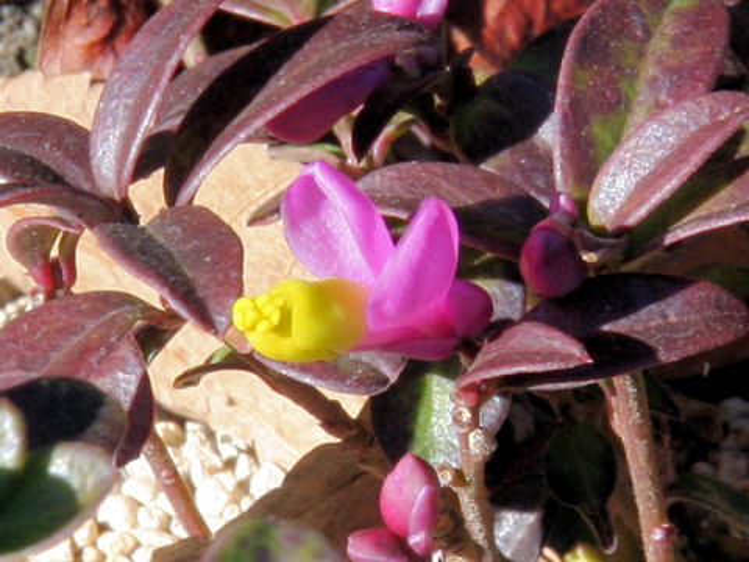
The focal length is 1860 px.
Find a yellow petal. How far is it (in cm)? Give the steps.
Position in the image: (305, 319)
Edges: (236, 325), (364, 314)
Span in pixels = √((364 - 236)² + (325 - 314)²) = 128 px
True span ≈ 1.1 cm
Distance = focal length · true span / span in pixels = 1860 · 1.1 / 128 = 16.0 cm
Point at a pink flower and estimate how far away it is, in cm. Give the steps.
Position in the image: (386, 266)
Edges: (292, 184), (470, 336)
Span in pixels = √((470 - 292)² + (336 - 184)²) = 234 px
True span ≈ 2.2 cm
Distance = focal length · true span / span in pixels = 1860 · 2.2 / 234 = 17.5 cm
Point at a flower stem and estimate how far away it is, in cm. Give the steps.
Position in the image: (173, 487)
Edges: (149, 436), (202, 537)
Span in pixels = √((202 - 149)² + (537 - 436)²) = 114 px
True span ≈ 1.4 cm
Distance = focal length · true span / span in pixels = 1860 · 1.4 / 114 = 22.8 cm
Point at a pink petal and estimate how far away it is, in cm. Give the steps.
Position in the image: (417, 270)
Edges: (390, 327), (447, 206)
Span in pixels = √((447 - 390)² + (327 - 206)²) = 134 px
True span ≈ 1.2 cm
Distance = focal length · true span / span in pixels = 1860 · 1.2 / 134 = 16.7 cm
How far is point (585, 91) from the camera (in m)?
0.195
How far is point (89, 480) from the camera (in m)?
0.156
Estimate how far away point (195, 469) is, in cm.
30.4
